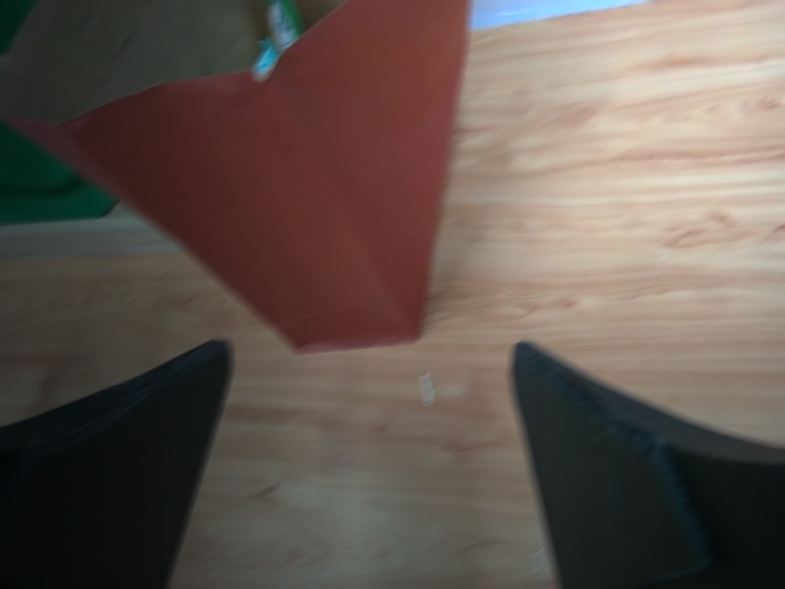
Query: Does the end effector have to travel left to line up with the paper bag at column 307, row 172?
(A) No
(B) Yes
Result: B
